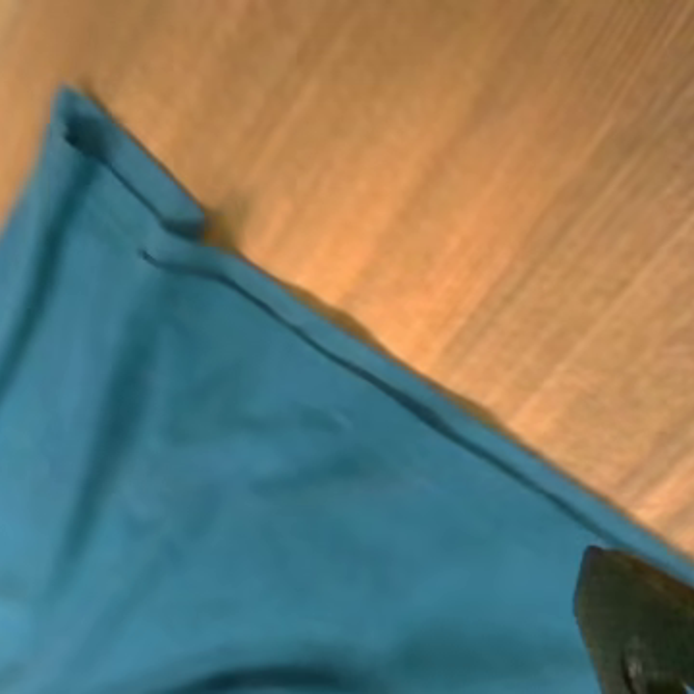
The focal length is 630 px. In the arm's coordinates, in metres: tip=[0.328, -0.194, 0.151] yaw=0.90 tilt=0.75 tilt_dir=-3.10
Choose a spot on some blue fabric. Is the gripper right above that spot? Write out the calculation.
Blue fabric: pixel (251, 523)
Spot straight below the gripper: (517, 482)
Gap right in the image ≈ -0.120 m
Gap up in the image ≈ -0.026 m
Image right, in the arm's axes = (cos(yaw), sin(yaw)) = (cos(0.90), sin(0.90)) = (0.622, 0.783)
Image up, in the arm's axes = (-sin(yaw), cos(yaw)) = (-0.783, 0.622)
Move = gap right × image right + gap up × image up = -0.120 × (0.622, 0.783) + (-0.026) × (-0.783, 0.622) = (-0.054, -0.110) m
New position = tip + move = (0.328, -0.194) + (-0.054, -0.110) = (0.274, -0.304) m
Distance to move = √((-0.054)² + (-0.110)²) = 0.123 m
Lined up (within 0.02 m)? 0.123 ≥ 0.02, so no
